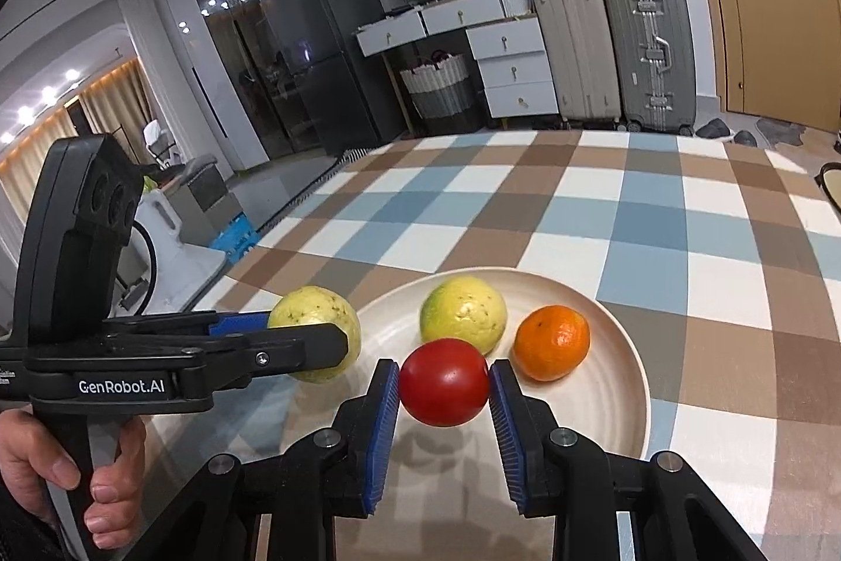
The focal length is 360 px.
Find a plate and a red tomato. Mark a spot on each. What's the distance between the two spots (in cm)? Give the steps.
Plate: pixel (447, 531), depth ≈ 14.9 cm
Red tomato: pixel (443, 378), depth ≈ 11.7 cm
Gap across the image ≈ 9.3 cm
Depth gap = 14.9 - 11.7 = 3.2 cm
Total distance = √(gap across the image² + depth gap²) = √(9.3² + 3.2²) = 9.8 cm
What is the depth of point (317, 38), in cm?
202.3
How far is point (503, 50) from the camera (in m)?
1.50
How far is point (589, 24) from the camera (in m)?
1.17
